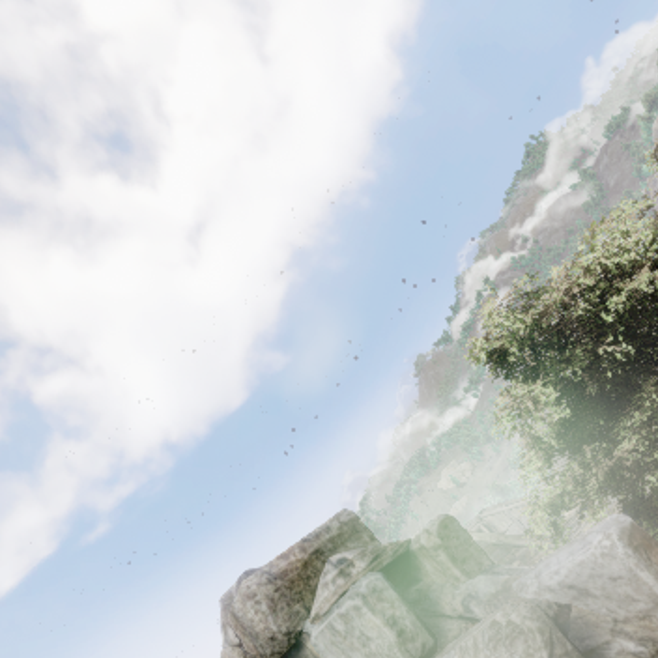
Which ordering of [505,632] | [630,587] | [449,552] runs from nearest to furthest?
1. [505,632]
2. [630,587]
3. [449,552]

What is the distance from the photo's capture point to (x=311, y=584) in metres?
2.86

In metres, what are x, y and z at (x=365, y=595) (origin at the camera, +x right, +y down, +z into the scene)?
(0.15, 1.04, 2.20)

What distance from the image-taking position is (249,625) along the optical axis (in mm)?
2816

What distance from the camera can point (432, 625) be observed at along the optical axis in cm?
228

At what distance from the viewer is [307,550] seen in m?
3.00

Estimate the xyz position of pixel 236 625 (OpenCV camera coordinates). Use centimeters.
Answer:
(-47, 154, 294)

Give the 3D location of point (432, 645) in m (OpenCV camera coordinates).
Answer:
(0.40, 1.20, 2.12)

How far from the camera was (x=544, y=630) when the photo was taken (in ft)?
5.61

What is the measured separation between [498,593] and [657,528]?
11.5 meters

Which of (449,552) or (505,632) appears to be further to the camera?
(449,552)

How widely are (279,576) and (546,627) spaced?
1492mm

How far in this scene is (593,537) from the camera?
6.42 ft

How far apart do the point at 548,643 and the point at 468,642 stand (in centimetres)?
26

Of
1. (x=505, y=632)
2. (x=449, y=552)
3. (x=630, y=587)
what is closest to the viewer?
(x=505, y=632)

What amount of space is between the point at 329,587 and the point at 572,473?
10.2m

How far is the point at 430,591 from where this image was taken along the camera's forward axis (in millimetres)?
2481

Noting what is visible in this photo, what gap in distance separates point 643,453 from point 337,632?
34.3 ft

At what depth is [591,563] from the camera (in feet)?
6.39

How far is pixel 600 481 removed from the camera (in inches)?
413

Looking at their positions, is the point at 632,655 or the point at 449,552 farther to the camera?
the point at 449,552

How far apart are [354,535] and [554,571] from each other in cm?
127
